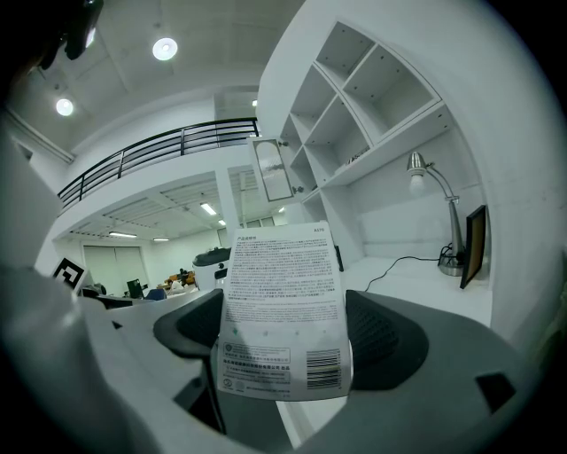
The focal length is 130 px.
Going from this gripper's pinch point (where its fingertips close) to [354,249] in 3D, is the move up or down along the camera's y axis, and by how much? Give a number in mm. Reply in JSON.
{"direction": "down", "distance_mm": 94}

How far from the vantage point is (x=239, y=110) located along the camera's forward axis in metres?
3.074

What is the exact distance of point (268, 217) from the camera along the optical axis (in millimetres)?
6062

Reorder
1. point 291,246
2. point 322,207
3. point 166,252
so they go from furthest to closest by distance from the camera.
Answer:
point 166,252, point 322,207, point 291,246

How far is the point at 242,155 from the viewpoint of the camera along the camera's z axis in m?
2.153

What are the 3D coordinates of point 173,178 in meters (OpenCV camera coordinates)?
(-1.817, -0.795, 1.804)

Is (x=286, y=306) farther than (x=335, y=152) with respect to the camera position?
No

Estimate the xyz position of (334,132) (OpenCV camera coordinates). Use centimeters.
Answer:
(31.9, -57.6, 69.6)

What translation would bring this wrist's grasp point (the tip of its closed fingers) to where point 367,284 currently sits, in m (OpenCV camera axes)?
(0.361, 0.189, 0.375)

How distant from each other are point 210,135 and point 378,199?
308.8 cm

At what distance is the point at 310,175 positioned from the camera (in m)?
1.071

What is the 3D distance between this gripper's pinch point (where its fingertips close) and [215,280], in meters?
1.241

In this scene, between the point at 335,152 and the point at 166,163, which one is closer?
the point at 335,152

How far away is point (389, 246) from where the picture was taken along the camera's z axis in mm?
641

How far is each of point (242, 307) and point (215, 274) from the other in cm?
124.7

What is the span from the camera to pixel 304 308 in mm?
73

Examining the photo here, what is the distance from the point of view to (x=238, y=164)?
6.962ft

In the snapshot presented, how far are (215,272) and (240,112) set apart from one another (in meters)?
4.240

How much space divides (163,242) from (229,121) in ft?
19.422

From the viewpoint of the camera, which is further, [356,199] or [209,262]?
[209,262]

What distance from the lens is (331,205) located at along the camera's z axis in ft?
2.536

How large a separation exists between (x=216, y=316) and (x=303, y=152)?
1013mm

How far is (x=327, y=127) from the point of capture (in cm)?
64.1

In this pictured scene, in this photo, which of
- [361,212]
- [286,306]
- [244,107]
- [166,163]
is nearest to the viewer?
[286,306]

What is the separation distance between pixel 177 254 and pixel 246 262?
23.291 ft

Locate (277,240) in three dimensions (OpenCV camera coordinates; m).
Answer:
(-0.003, 0.011, 0.098)

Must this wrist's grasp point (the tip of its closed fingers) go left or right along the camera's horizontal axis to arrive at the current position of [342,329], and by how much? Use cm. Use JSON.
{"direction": "right", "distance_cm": 4.2}
